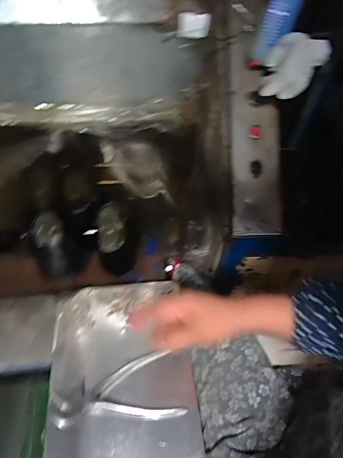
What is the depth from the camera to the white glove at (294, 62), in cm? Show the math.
Edge pixels: (302, 32), (283, 99)
Real span across the line of sight ≈ 15.0 cm
Apparent span = √((302 − 283)² + (99 − 32)²) = 70 px
Focal length ≈ 360 px
Distance from the camera = focal length × real span / apparent span = 360 × 15.0 / 70 = 77.1 cm
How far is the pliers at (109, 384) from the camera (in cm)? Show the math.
Edge pixels: (49, 409), (186, 412)
Real span across the line of sight ≈ 20.9 cm
Apparent span = √((186 − 49)² + (412 − 409)²) = 137 px
Distance from the camera = focal length × real span / apparent span = 360 × 20.9 / 137 = 54.9 cm
